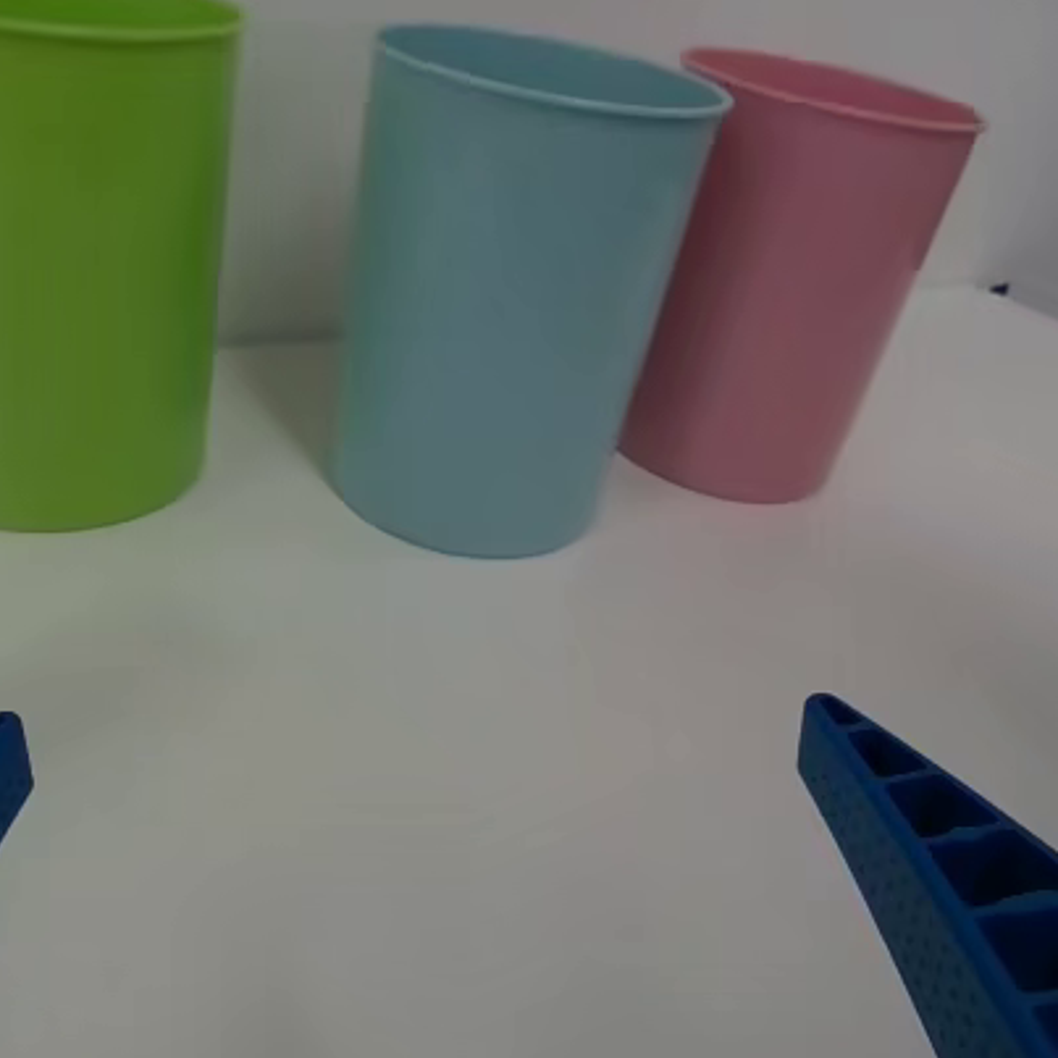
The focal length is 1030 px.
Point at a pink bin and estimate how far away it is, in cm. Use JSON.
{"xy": [809, 219], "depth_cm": 51.2}
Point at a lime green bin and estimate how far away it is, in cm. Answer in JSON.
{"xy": [45, 203], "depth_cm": 39.5}
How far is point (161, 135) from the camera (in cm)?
40.2
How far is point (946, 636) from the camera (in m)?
0.502
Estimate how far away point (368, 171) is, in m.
0.463
